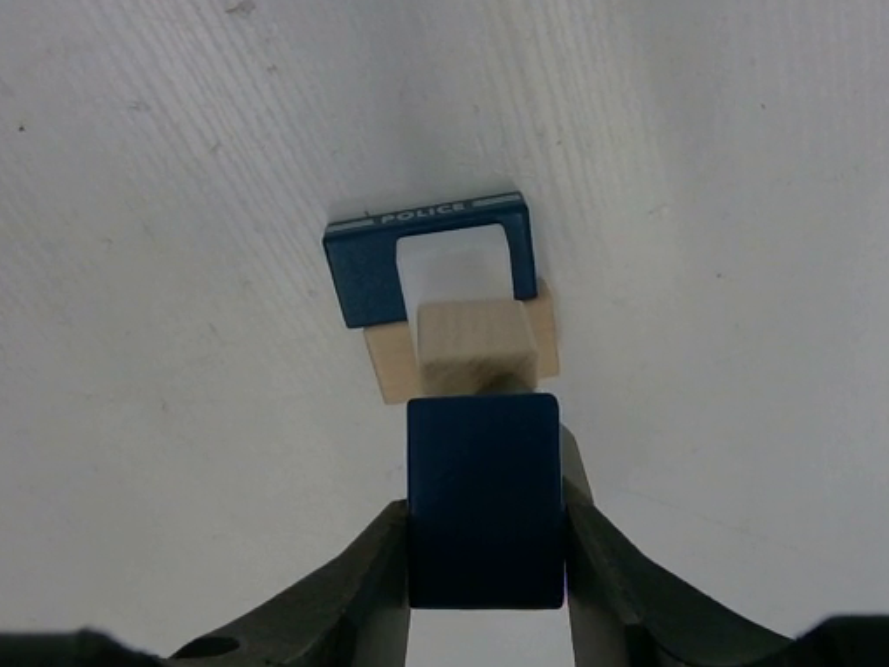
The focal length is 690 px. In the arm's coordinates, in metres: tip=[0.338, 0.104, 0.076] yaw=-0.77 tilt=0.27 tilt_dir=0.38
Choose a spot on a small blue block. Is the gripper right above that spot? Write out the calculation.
Small blue block: at (484, 453)
Spot straight below the gripper: (494, 498)
Error right in the image ≈ -0.003 m
Error up in the image ≈ 0.018 m
Image right, in the arm's axes = (cos(yaw), sin(yaw)) = (cos(-0.77), sin(-0.77)) = (0.718, -0.696)
Image up, in the arm's axes = (-sin(yaw), cos(yaw)) = (0.696, 0.718)
Move = error right × image right + error up × image up = -0.003 × (0.718, -0.696) + 0.018 × (0.696, 0.718) = (0.010, 0.015) m
Target = tip + move = (0.338, 0.104) + (0.010, 0.015) = (0.348, 0.119) m
Length of the move = √(0.010² + 0.015²) = 0.018 m
Lined up (within 0.02 m)? 0.018 < 0.02, so yes
